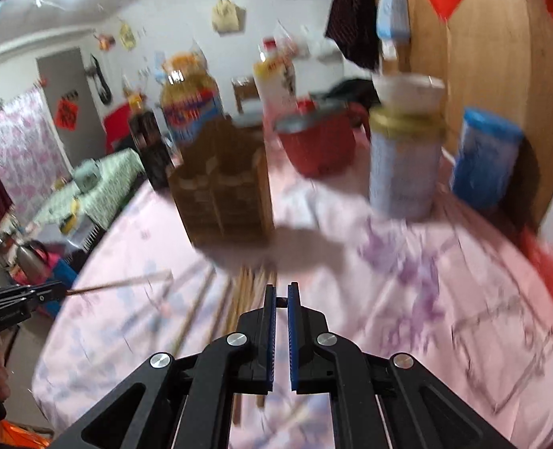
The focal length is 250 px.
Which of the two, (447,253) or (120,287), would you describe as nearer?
(447,253)

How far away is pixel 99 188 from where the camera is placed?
4.654 feet

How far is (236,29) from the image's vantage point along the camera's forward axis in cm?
184.0

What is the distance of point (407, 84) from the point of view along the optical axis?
255mm

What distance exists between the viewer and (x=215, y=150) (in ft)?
1.21

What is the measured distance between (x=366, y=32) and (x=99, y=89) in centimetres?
306.7

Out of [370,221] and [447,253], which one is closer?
[447,253]

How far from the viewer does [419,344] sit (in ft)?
0.72

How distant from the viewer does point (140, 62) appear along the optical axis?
2.06 m

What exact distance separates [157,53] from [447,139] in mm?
2878

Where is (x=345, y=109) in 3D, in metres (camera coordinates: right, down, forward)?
(0.135, -0.228, 0.435)

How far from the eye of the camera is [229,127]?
34.8cm

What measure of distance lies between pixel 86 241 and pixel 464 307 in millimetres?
1792

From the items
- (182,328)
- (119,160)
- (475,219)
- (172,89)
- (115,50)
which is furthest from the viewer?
(115,50)

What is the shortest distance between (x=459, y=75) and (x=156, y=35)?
288.0cm

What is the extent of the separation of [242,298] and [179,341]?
4.17 inches

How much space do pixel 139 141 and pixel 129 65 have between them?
2.68m

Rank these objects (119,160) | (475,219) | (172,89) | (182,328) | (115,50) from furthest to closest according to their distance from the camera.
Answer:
(115,50)
(119,160)
(172,89)
(475,219)
(182,328)

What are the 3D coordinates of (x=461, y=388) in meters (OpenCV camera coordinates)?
(0.197, 0.175, 0.160)

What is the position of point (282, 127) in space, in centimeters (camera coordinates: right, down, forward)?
(1.2, -19.9, 47.3)

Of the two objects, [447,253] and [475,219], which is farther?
[475,219]

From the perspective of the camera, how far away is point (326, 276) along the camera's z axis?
1.064 ft

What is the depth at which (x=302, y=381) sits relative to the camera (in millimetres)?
62
